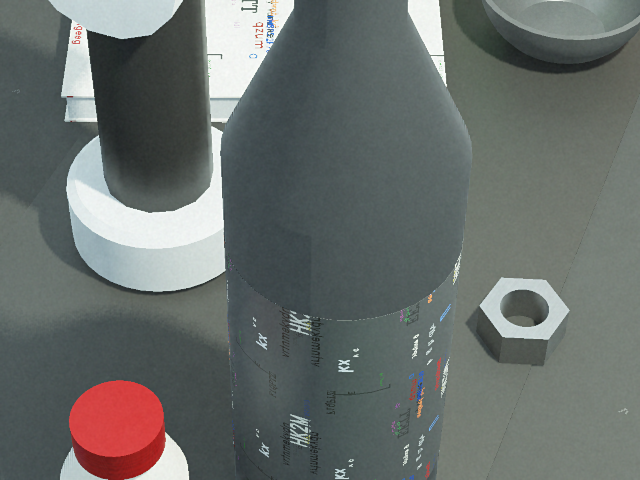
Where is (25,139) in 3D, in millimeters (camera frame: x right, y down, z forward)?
(-137, -47, 761)

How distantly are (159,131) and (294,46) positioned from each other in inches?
8.02

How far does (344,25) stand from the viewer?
1.435ft

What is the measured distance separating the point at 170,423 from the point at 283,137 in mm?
221

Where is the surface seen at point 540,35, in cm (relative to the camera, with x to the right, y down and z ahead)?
(10.3, -9.5, 76.2)

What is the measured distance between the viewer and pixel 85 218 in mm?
681

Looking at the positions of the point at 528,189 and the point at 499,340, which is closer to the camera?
the point at 499,340

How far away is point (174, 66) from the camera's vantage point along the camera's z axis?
0.626 m

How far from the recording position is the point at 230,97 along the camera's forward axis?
29.82 inches

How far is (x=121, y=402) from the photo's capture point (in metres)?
0.525

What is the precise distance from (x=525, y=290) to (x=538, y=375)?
0.118 ft

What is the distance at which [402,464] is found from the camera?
0.561 metres

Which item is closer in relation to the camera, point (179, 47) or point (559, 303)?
point (179, 47)

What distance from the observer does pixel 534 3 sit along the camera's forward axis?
0.824m

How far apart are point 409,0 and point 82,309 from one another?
0.236 meters

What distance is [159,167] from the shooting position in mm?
662

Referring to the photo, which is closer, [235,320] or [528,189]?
[235,320]
